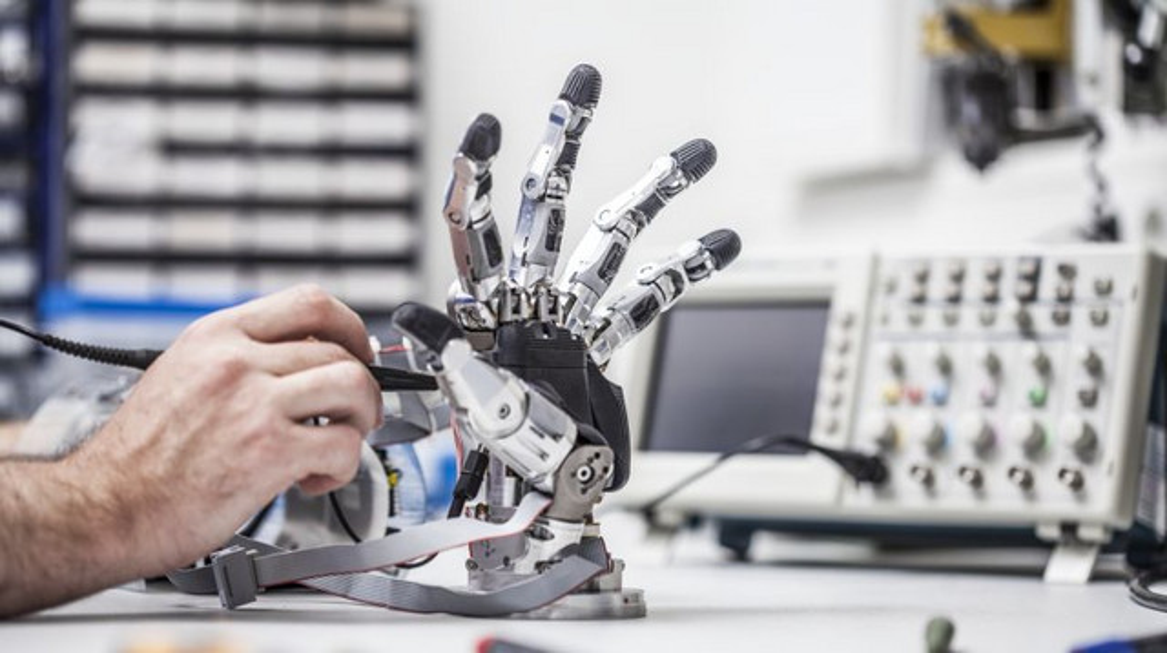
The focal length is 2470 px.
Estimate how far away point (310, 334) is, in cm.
105.8
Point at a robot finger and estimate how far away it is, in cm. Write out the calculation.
Pixel: (551, 179)
Edges: (522, 287), (584, 64)
Span in the image = √((584 - 522)² + (287 - 64)²) = 231 px
Actual span ≈ 10.0 cm
Depth = focal length · actual span / span in the image = 2470 · 10.0 / 231 = 106.9 cm
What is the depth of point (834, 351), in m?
1.41
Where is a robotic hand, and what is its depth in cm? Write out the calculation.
Pixel: (515, 394)
Edges: (411, 608), (597, 72)
Span in the image = √((597 - 411)² + (608 - 72)²) = 567 px
Actual span ≈ 24.3 cm
Depth = focal length · actual span / span in the image = 2470 · 24.3 / 567 = 105.9 cm
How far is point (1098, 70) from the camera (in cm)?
161.5
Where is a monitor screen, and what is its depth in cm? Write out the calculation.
Pixel: (733, 374)
Edges: (646, 420), (826, 321)
Span in the image = √((826 - 646)² + (420 - 321)²) = 205 px
Actual span ≈ 12.2 cm
Depth = focal length · actual span / span in the image = 2470 · 12.2 / 205 = 147.0 cm
